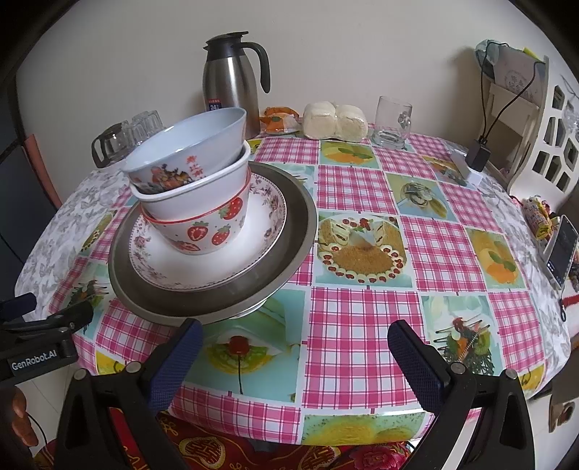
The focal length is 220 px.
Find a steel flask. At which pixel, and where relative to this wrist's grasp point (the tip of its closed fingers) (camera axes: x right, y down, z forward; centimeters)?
(232, 83), offset (-13.1, -40.0, 22.6)

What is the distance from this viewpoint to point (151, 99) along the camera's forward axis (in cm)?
50.7

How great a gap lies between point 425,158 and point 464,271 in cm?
32.0

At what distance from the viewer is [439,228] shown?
0.281 m

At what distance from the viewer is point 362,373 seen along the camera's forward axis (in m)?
0.171

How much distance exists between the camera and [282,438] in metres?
0.142

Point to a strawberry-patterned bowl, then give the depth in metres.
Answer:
[214, 231], 0.183 metres

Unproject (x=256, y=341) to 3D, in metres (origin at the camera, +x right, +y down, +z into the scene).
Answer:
(-0.034, 0.081, 0.193)

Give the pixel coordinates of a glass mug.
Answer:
(393, 123)

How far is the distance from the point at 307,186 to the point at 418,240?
0.186 metres

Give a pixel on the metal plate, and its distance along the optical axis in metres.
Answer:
[290,231], 0.208 metres

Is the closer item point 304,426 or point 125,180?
point 304,426

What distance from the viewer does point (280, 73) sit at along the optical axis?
0.475 m

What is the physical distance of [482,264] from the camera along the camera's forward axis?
0.787 ft

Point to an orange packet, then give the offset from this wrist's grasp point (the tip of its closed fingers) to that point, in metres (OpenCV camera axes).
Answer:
[279, 121], offset (-0.034, -0.342, 0.316)

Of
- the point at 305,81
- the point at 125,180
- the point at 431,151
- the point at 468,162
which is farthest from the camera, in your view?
the point at 305,81

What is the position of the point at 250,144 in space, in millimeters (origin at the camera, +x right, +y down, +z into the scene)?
(-95, -247, 448)

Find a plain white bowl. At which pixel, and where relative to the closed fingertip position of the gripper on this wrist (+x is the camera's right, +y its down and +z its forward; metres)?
(195, 199), offset (-0.072, -0.077, 0.018)

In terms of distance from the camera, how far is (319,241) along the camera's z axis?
27.0cm

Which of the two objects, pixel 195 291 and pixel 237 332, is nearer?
pixel 195 291

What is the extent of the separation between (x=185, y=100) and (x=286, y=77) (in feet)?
1.095

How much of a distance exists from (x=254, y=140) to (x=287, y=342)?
1.464 feet

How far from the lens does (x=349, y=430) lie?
0.141 metres
